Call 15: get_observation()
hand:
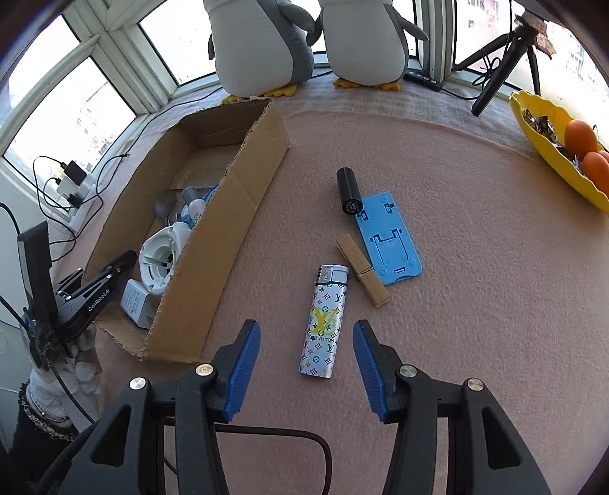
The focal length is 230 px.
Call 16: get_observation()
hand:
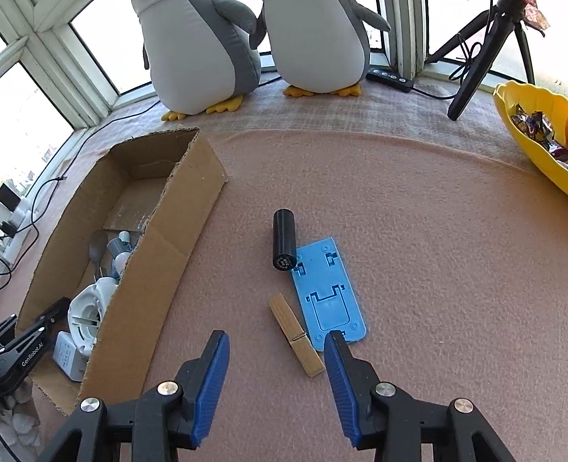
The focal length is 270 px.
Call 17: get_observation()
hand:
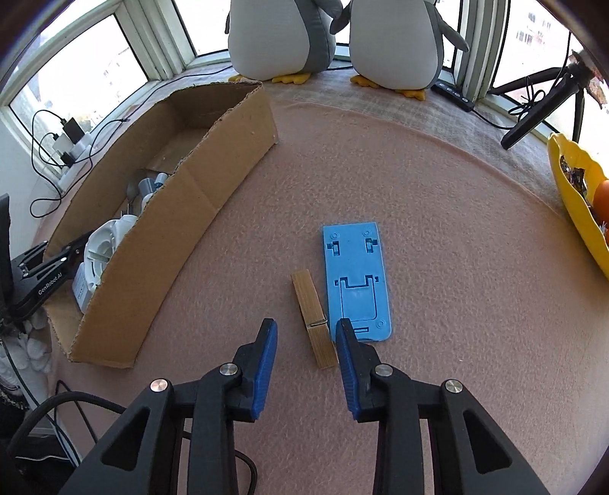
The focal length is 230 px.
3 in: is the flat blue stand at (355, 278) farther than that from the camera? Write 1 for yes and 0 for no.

1

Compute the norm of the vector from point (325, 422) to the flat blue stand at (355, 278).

3.6 in

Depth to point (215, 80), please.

13.1 in

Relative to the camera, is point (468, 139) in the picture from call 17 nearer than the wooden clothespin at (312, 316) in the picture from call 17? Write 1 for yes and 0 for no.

0

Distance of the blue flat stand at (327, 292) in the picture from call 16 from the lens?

7.0 in

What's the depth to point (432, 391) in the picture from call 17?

2.7 in

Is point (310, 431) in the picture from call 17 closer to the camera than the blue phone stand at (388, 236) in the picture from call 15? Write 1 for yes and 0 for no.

1

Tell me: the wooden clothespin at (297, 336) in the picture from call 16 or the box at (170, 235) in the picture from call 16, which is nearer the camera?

The wooden clothespin

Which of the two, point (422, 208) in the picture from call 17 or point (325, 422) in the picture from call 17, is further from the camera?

Point (422, 208) in the picture from call 17

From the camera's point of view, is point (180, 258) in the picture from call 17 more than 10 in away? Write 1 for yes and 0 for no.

0

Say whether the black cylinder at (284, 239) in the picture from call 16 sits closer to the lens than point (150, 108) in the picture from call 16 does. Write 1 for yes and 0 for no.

1

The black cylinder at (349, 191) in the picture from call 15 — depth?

7.0 in

